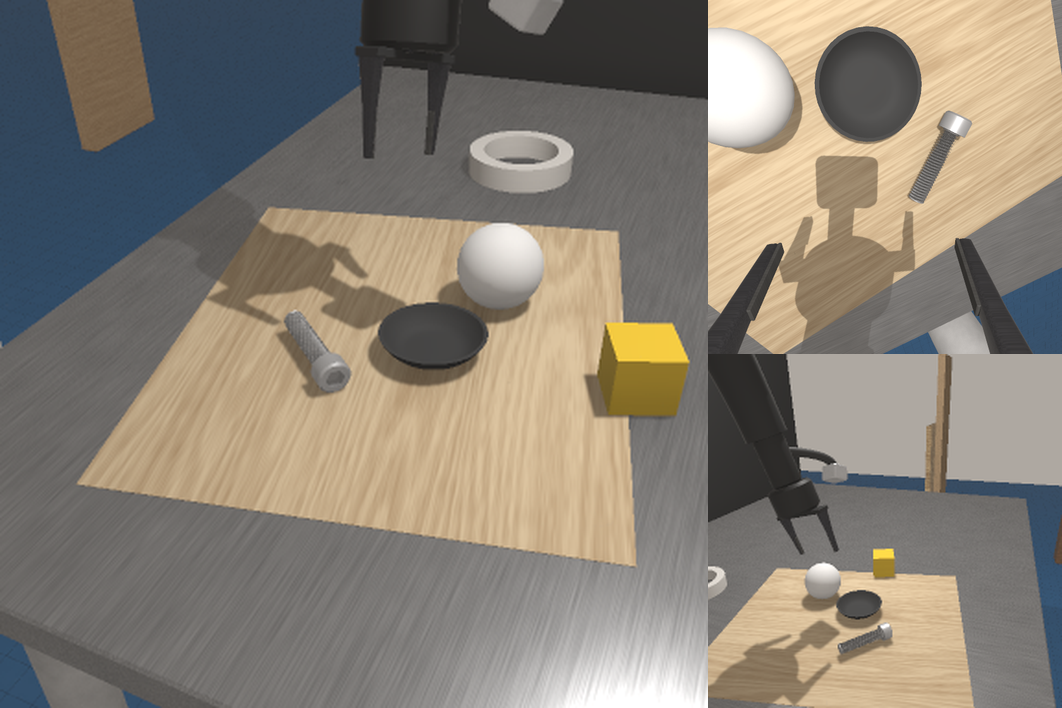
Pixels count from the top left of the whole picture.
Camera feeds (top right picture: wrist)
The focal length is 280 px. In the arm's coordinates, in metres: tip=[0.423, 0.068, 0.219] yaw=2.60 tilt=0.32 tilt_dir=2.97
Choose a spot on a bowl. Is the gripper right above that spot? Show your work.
Bowl: pixel (868, 83)
Spot straight below the gripper: (831, 153)
Gap right in the picture ≈ 0.034 m
Gap up in the picture ≈ 0.053 m
Picture right, in the arm's axes = (cos(yaw), sin(yaw)) = (cos(2.60), sin(2.60)) = (-0.857, 0.516)
Picture up, in the arm's axes = (-sin(yaw), cos(yaw)) = (-0.516, -0.857)
Move = gap right × picture right + gap up × picture up = 0.034 × (-0.857, 0.516) + 0.053 × (-0.516, -0.857) = (-0.056, -0.028) m
Target = tip + move = (0.423, 0.068) + (-0.056, -0.028) = (0.367, 0.040) m
Distance to move = √((-0.056)² + (-0.028)²) = 0.063 m
Lined up (within 0.02 m)? 0.063 ≥ 0.02, so no
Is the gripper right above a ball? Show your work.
Ball: pixel (745, 90)
Spot straight below the gripper: (831, 153)
Gap right in the picture ≈ -0.043 m
Gap up in the picture ≈ 0.059 m
Picture right, in the arm's axes = (cos(yaw), sin(yaw)) = (cos(2.60), sin(2.60)) = (-0.857, 0.516)
Picture up, in the arm's axes = (-sin(yaw), cos(yaw)) = (-0.516, -0.857)
Move = gap right × picture right + gap up × picture up = -0.043 × (-0.857, 0.516) + 0.059 × (-0.516, -0.857) = (0.006, -0.073) m
Target = tip + move = (0.423, 0.068) + (0.006, -0.073) = (0.429, -0.005) m
Distance to move = √(0.006² + (-0.073)²) = 0.073 m
Lined up (within 0.02 m)? 0.073 ≥ 0.02, so no
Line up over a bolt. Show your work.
Bolt: pixel (936, 160)
Spot straight below the gripper: (831, 153)
Gap right in the picture ≈ 0.089 m
Gap up in the picture ≈ -0.013 m
Picture right, in the arm's axes = (cos(yaw), sin(yaw)) = (cos(2.60), sin(2.60)) = (-0.857, 0.516)
Picture up, in the arm's axes = (-sin(yaw), cos(yaw)) = (-0.516, -0.857)
Move = gap right × picture right + gap up × picture up = 0.089 × (-0.857, 0.516) + (-0.013) × (-0.516, -0.857) = (-0.070, 0.057) m
Target = tip + move = (0.423, 0.068) + (-0.070, 0.057) = (0.353, 0.125) m
Distance to move = √((-0.070)² + 0.057²) = 0.090 m
Lined up before moving (within 0.02 m)? 0.090 ≥ 0.02, so no
